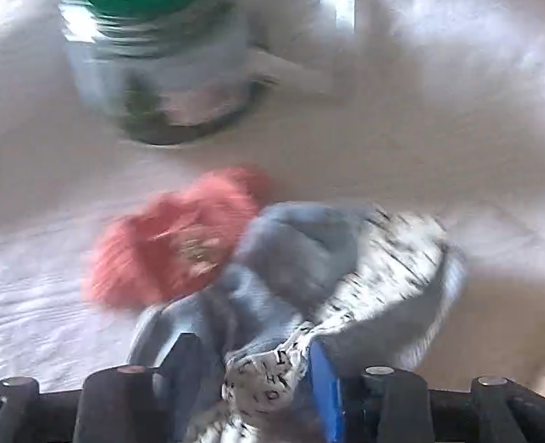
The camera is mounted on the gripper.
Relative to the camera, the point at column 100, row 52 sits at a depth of 19.5cm.
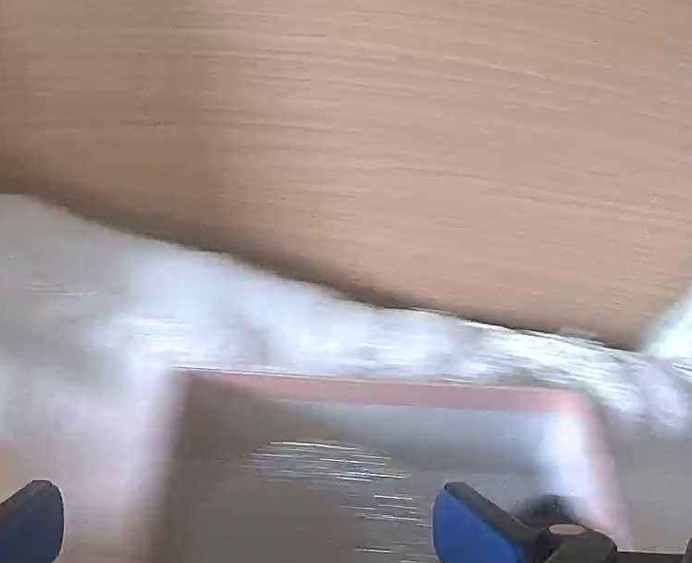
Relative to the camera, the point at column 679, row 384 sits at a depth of 29.2cm.
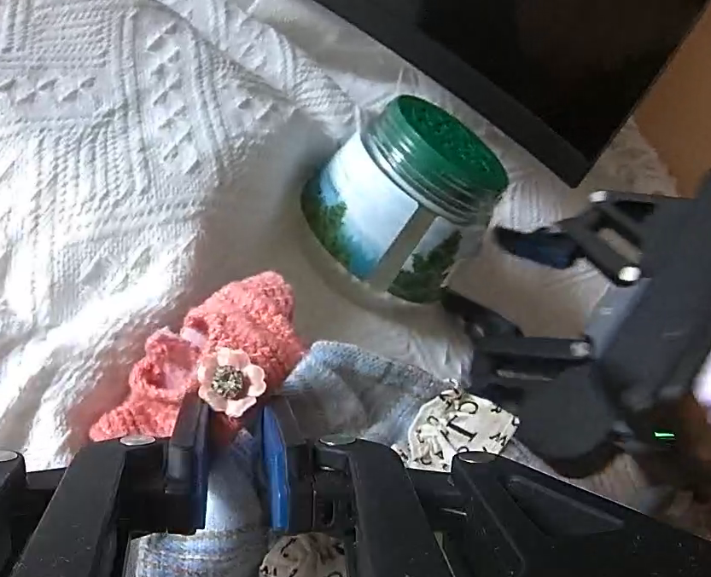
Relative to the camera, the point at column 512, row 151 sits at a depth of 39.1cm.
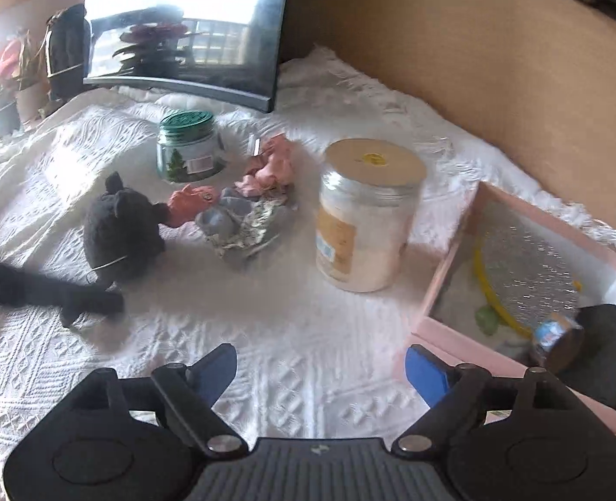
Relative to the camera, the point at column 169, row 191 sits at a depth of 34.7cm.
